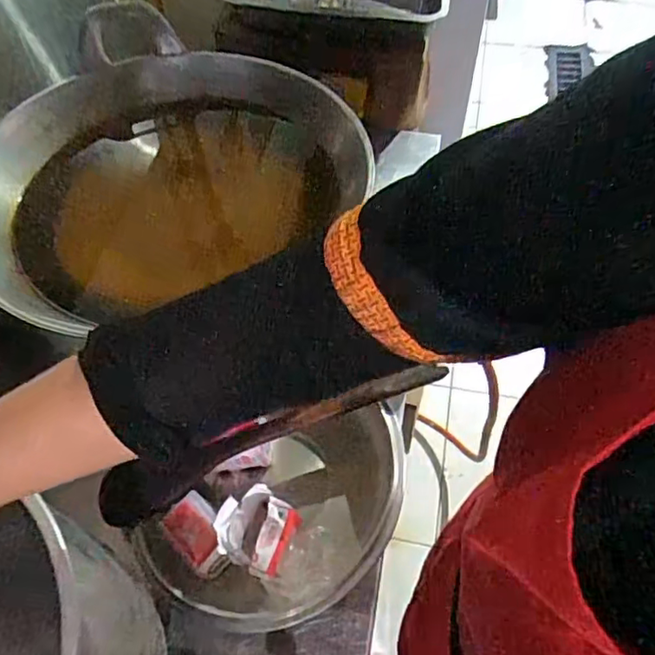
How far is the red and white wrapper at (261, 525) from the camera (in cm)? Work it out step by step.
Edges: (271, 491), (231, 562)
True span ≈ 8.4 cm
Span in the image = √((271 - 231)² + (562 - 491)²) = 81 px
Focal length ≈ 580 px
Depth = focal length × true span / span in the image = 580 × 8.4 / 81 = 60.1 cm
